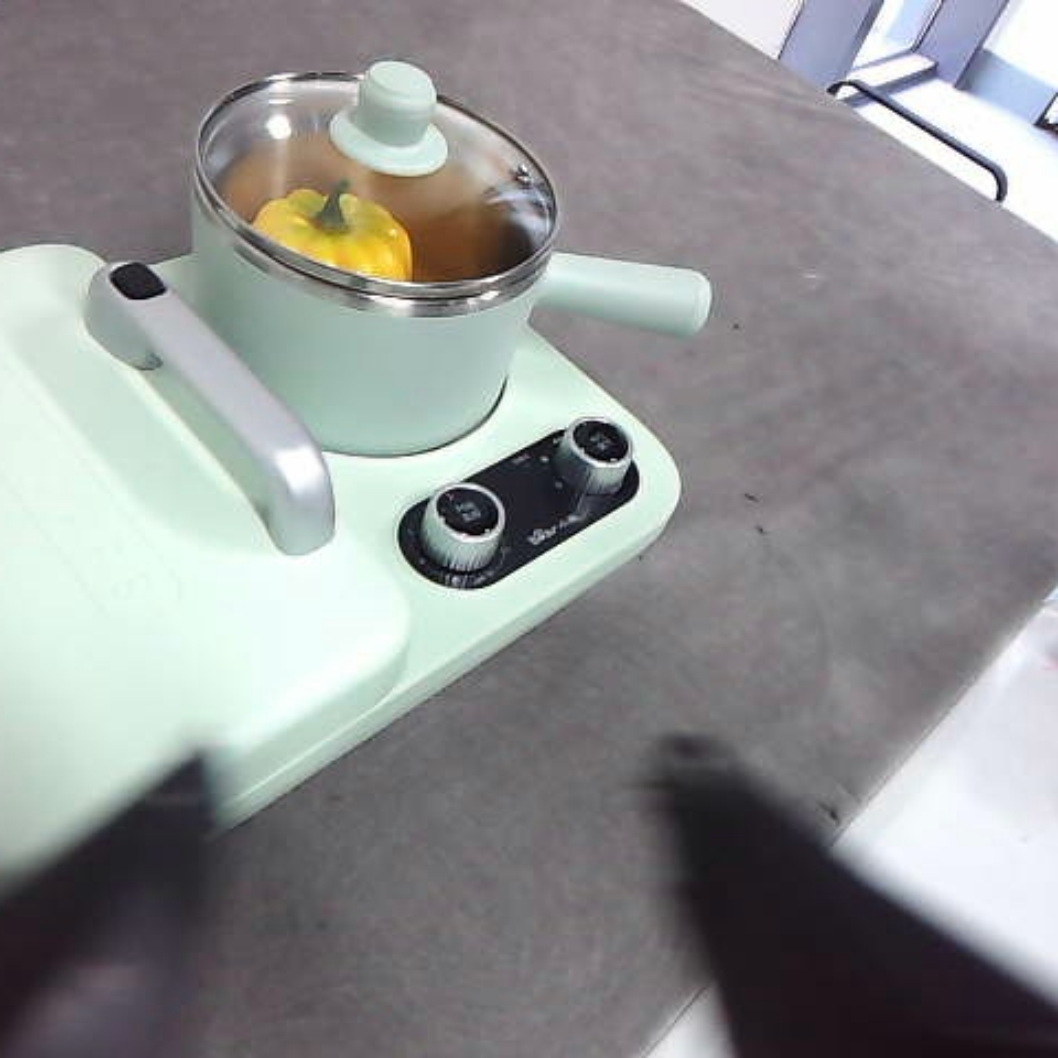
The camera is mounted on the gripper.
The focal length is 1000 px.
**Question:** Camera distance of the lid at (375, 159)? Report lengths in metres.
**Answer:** That's 0.397m.

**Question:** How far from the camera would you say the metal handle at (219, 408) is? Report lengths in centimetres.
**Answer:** Its depth is about 35.0cm.

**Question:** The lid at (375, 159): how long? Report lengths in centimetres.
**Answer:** Approximately 15.2cm.

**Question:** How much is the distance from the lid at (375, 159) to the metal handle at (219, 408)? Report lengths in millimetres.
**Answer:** Roughly 126mm.

